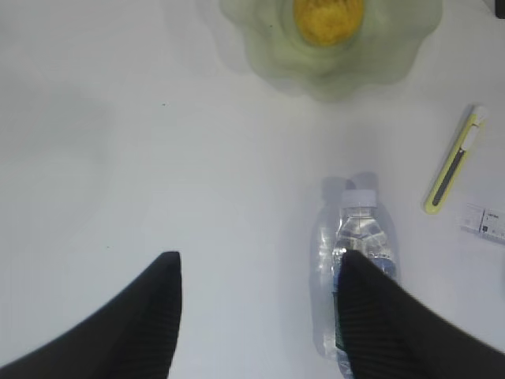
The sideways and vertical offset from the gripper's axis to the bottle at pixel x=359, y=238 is 3.9 inches to the right and 4.5 inches down.
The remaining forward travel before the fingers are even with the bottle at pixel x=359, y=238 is 9.0 inches.
